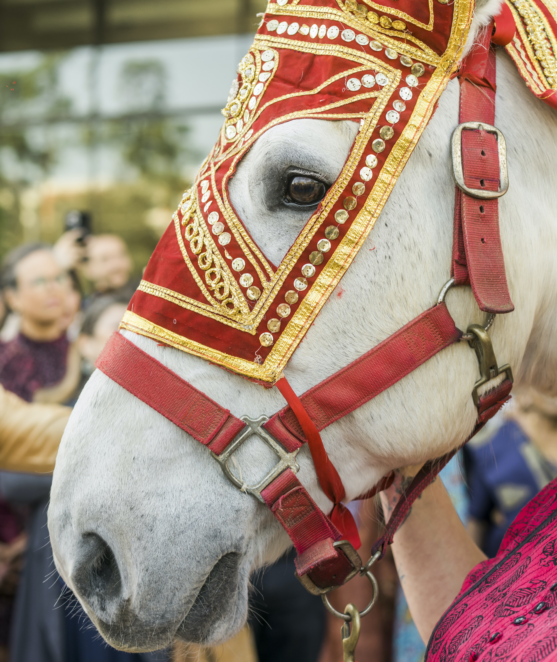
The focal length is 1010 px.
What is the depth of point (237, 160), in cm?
74.8
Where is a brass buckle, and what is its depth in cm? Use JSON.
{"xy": [270, 443], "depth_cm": 73.4}
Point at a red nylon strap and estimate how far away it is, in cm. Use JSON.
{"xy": [481, 177], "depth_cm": 73.9}
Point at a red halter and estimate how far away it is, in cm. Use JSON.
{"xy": [362, 373], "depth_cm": 73.6}
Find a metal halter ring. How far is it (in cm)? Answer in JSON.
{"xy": [442, 299], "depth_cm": 73.8}
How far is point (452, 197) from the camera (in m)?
0.748
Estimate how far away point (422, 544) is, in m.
0.874
